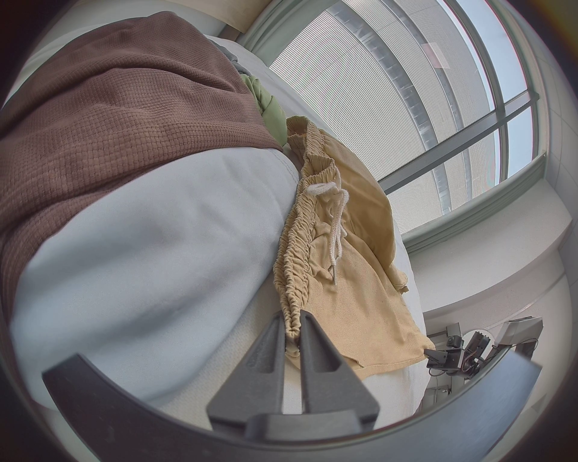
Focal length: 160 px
> Has the surface at column 396, row 204 got more than 200cm of space between it and the camera?
no
> Between the surface at column 390, row 162 and the surface at column 410, row 210, which is further from where the shot was taken?
the surface at column 410, row 210
> Report the depth value at the surface at column 248, row 245.
9.2cm
> What's the z-distance of the surface at column 390, row 152 from the camera?
110.6cm
> Depth to the surface at column 328, row 228, please.
15.1cm
> Estimate the distance between the camera and the surface at column 401, row 207.
138.1cm
> How much is the distance from the surface at column 396, row 204 to the surface at column 328, row 228?
162.4cm
